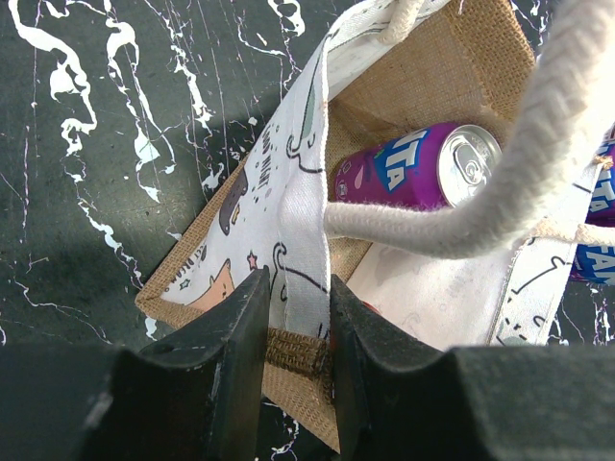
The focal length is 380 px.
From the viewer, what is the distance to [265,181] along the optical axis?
0.174 m

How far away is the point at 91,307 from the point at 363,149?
219 mm

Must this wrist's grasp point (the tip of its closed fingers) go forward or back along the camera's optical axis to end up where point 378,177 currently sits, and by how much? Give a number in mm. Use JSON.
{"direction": "forward", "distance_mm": 96}

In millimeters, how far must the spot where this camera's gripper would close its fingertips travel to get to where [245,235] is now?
45

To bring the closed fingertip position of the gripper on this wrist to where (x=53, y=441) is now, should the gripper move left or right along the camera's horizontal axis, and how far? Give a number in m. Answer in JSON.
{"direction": "left", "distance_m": 0.017}

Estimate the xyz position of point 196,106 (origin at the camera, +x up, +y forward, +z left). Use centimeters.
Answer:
(9.0, 26.6, 7.4)

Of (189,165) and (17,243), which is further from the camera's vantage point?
(189,165)

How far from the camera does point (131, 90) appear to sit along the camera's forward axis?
24.8cm

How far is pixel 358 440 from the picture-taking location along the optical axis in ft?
0.221

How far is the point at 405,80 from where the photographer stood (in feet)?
0.769

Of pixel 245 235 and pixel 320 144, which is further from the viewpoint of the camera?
pixel 245 235

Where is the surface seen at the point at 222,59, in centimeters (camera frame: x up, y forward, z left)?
(12.7, 27.4, 5.7)

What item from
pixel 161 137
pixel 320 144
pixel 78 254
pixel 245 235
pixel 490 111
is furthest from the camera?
pixel 161 137

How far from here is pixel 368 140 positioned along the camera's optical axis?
31.5cm

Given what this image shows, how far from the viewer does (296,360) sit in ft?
0.394

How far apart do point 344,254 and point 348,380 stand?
0.771 feet

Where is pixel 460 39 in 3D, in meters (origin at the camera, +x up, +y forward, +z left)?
(0.101, 0.194, -0.084)

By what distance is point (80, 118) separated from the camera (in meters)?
0.236

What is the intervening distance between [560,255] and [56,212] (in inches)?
11.60

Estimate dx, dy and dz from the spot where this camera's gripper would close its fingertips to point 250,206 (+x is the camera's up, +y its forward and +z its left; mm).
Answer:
(32, 37, 23)

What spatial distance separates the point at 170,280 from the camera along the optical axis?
0.255 metres

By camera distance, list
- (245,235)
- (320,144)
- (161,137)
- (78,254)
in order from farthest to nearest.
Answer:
(161,137) > (78,254) > (245,235) > (320,144)

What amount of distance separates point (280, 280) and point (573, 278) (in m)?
0.368

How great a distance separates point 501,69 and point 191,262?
215 millimetres

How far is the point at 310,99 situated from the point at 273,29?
0.622 ft

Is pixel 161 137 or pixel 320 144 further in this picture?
pixel 161 137

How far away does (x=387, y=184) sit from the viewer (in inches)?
9.35
